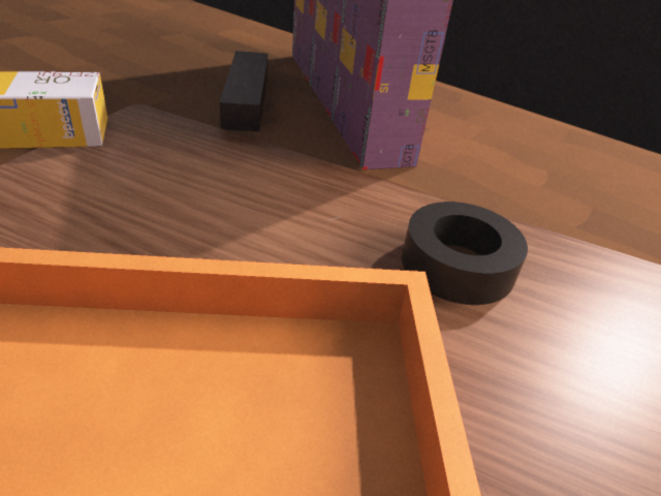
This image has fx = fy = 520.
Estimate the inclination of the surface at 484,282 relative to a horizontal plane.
90°
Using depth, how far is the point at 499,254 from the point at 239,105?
20 centimetres
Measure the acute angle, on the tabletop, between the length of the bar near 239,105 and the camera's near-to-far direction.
7°
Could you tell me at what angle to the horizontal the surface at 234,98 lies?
1°
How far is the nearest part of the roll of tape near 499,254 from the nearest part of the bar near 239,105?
14 centimetres
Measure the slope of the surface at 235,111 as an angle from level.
90°
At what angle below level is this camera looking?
38°
